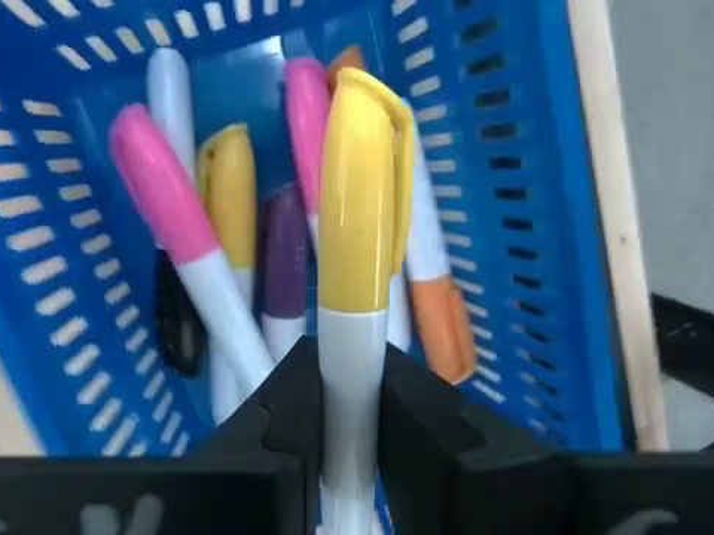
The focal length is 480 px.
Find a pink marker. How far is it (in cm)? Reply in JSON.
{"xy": [153, 176], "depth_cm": 11.4}
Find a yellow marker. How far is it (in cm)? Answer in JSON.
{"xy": [369, 140], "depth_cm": 7.4}
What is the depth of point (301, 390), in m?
0.077
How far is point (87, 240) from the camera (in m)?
0.120
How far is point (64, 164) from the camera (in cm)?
11.9
